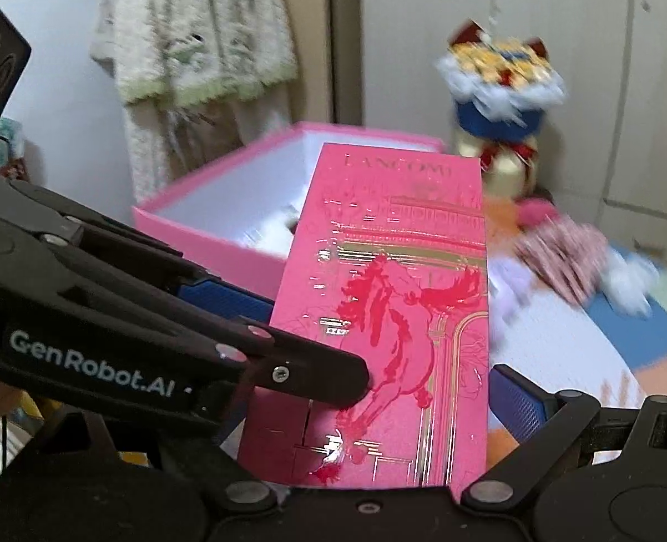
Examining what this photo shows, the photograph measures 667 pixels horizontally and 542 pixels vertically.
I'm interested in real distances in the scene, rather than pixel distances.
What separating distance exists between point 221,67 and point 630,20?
1.062 m

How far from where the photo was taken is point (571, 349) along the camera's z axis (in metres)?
0.316

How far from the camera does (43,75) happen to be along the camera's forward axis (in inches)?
41.99

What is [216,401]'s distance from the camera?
0.082m

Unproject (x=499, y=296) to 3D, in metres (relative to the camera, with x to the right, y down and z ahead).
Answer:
(0.143, 0.022, 0.338)

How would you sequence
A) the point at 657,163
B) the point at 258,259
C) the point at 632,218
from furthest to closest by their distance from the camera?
1. the point at 632,218
2. the point at 657,163
3. the point at 258,259

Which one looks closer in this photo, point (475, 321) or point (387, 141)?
point (475, 321)

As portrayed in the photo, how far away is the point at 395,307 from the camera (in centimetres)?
15.7

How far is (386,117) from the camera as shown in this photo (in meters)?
1.094

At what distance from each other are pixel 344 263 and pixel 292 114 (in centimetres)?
130.2

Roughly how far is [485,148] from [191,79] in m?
0.755

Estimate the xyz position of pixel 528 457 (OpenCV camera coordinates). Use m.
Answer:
(0.034, 0.033, 0.061)

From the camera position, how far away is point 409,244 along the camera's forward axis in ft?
0.575

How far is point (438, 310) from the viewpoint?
0.154 m

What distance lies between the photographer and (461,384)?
136mm

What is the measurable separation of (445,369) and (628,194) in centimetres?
107.2

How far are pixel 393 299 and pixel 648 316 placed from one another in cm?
36.0

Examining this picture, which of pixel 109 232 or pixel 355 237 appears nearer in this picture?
pixel 109 232

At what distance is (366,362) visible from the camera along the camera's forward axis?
14.3cm

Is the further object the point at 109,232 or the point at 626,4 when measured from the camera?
the point at 626,4

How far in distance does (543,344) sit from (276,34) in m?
1.126

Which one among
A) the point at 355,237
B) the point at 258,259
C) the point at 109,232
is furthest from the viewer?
the point at 258,259

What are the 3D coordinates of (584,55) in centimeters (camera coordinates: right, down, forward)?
(59.3, -52.8, 76.3)
